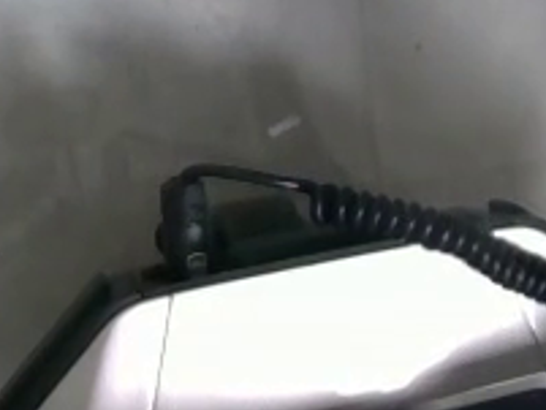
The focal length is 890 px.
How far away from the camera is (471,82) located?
2.355ft

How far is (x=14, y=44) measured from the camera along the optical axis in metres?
0.616

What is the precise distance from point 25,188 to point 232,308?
0.263 meters

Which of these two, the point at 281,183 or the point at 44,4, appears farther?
the point at 44,4

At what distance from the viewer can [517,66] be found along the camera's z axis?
28.64 inches

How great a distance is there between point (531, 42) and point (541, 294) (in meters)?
0.316

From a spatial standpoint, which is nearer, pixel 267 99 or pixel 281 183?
pixel 281 183

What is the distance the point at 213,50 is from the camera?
2.148ft

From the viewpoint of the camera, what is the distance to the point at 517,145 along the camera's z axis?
74.2cm

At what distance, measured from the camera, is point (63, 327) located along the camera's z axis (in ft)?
1.496

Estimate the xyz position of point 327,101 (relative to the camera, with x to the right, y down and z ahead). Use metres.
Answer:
(0.041, -0.080, 0.688)

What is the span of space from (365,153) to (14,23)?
0.283 m

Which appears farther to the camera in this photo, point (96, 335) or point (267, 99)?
point (267, 99)

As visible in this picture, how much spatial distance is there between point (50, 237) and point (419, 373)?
1.014 ft

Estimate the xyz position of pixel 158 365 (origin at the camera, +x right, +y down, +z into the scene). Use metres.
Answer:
(-0.057, 0.080, 0.436)

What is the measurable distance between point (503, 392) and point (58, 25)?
0.386 metres

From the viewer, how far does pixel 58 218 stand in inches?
25.67

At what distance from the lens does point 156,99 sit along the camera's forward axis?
651 millimetres

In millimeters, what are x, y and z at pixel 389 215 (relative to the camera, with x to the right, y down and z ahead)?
(59, 6, 456)

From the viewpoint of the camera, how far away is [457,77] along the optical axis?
0.713 meters

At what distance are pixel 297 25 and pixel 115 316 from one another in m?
0.318
